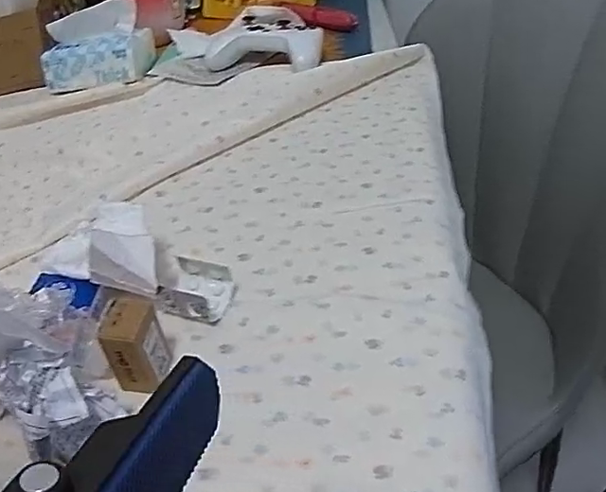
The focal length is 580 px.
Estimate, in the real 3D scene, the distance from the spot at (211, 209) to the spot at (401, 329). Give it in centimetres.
20.0 cm
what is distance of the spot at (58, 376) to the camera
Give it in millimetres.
279 mm
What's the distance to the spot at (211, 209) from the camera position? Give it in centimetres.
47.5 cm
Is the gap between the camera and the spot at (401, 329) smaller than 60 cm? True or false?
true
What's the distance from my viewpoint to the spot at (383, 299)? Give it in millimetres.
373 mm
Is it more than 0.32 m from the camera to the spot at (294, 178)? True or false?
true
